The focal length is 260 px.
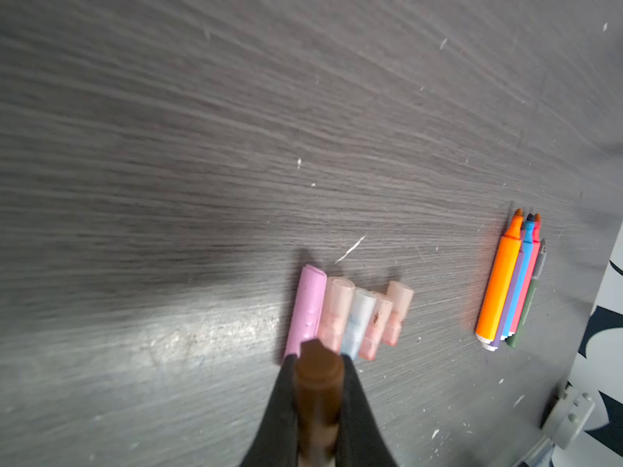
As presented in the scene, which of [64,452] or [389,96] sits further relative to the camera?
[389,96]

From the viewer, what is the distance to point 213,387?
127 millimetres

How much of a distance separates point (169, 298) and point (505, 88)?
253mm

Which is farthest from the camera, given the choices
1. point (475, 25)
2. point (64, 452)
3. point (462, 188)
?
point (462, 188)

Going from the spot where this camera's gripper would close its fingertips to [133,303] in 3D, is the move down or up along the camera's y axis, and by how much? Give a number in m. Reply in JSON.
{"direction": "up", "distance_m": 0.023}

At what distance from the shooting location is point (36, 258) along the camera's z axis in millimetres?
83

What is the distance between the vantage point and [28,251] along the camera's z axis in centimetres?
8.2

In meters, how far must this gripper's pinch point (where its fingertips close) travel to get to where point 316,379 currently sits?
0.04

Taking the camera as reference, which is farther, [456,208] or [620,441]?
[620,441]

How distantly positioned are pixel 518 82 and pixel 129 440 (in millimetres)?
316

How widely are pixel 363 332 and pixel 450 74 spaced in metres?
0.15

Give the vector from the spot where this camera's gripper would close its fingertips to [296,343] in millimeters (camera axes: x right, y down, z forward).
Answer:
(-8, 4, 37)

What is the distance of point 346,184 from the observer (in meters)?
0.14

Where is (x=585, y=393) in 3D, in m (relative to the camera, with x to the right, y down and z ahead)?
(0.515, 0.282, 0.495)

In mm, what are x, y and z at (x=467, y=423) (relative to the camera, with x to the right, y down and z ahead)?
(184, 208, 312)

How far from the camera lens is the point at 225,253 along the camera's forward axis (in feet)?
0.37

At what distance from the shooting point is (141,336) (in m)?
0.10

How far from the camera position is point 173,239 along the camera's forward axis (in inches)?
3.99

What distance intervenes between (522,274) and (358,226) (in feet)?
0.70

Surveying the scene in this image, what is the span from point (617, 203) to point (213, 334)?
67.6cm

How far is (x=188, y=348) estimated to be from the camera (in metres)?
0.12

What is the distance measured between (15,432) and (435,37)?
24.3cm

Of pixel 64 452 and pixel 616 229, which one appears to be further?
pixel 616 229

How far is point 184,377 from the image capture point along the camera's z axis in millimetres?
118

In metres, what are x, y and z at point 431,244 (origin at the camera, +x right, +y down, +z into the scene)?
(0.088, 0.007, 0.189)

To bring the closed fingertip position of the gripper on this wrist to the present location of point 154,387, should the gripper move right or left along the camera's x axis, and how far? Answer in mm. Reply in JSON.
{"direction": "left", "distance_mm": 66}

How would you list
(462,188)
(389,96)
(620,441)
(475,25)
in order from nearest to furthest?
(389,96) → (475,25) → (462,188) → (620,441)
